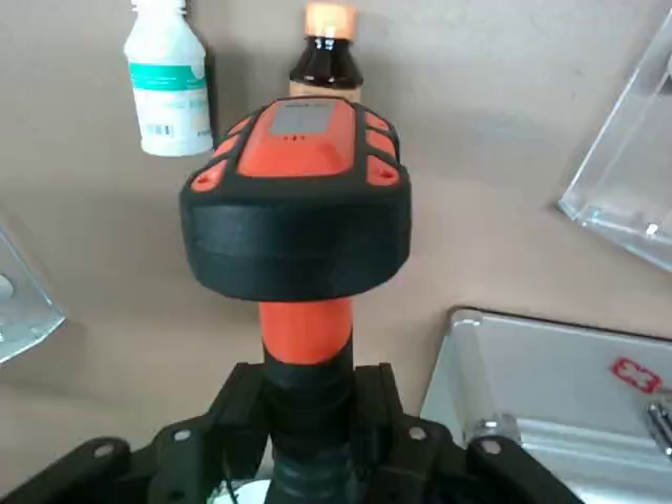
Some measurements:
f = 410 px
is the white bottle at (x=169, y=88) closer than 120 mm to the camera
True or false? False.
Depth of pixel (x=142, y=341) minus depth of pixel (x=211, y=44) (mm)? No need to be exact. ~143 mm.
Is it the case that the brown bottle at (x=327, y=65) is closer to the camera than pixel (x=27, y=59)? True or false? True.
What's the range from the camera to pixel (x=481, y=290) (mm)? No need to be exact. ~328 mm.
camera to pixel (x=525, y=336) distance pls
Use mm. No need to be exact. ~310 mm.
